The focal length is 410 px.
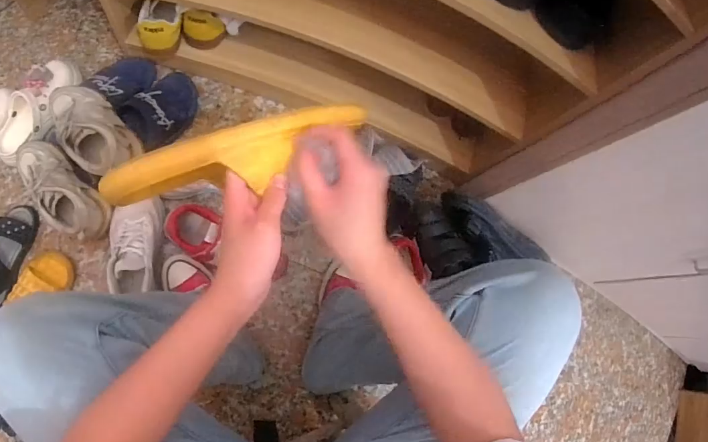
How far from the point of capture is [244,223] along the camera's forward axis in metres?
0.318

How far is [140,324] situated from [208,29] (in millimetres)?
561

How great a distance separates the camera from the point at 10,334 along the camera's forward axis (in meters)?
0.249

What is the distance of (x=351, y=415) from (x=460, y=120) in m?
0.592

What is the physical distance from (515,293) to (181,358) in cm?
33.9

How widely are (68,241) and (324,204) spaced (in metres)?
0.594

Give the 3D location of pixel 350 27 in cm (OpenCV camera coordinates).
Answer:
(1.0, -30.9, 60.8)

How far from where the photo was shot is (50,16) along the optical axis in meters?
0.714

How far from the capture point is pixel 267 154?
33.6 centimetres

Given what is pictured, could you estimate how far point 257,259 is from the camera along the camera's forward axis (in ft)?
1.035

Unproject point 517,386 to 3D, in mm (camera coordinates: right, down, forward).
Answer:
(186, 165, 395)

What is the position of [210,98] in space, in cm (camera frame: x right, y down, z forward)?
(-27.5, -25.5, 77.0)

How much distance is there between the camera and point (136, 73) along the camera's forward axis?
700mm

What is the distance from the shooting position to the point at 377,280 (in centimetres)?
33.3

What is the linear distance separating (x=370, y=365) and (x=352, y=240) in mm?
293

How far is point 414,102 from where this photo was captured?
0.794 metres

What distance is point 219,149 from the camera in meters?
0.319
